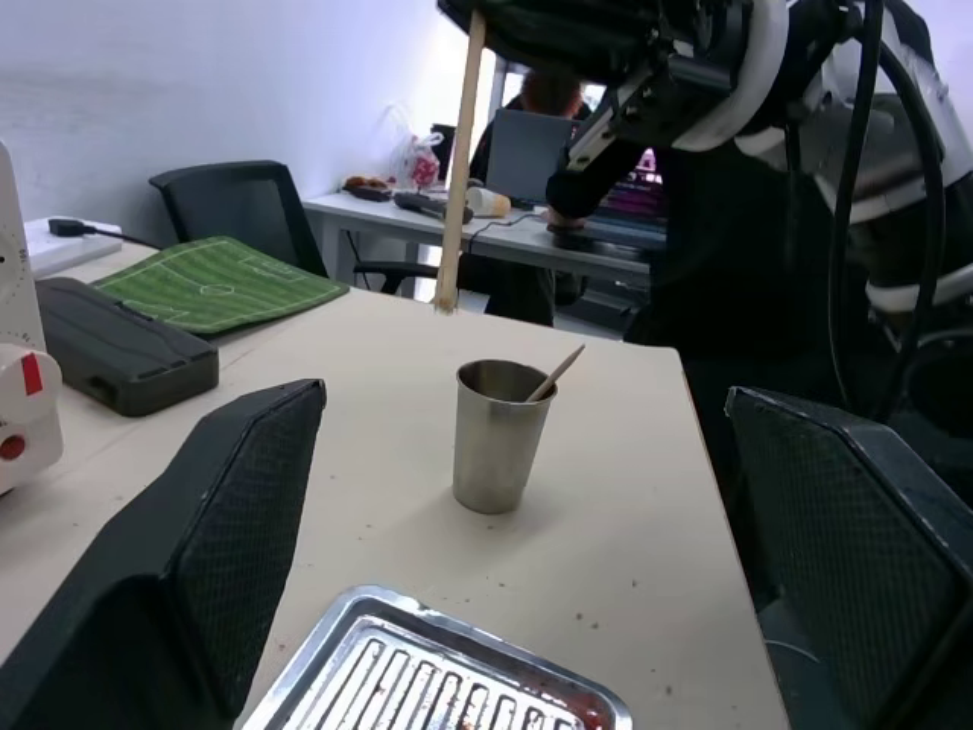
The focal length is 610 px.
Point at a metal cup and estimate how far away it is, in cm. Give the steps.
Position in the image: (497, 426)
Opposite edges: (501, 512), (508, 362)
Size in pixels = sqrt((508 - 501)**2 + (512 - 362)**2) = 150 px
Physical size ~ 9.8 cm
Distance from the camera = focal length * physical size / size in pixels = 610 * 9.8 / 150 = 39.9 cm
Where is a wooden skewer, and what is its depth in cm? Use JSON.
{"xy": [538, 394], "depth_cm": 37.3}
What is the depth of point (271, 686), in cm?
24.8
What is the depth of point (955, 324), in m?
0.27
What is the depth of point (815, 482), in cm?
7.7
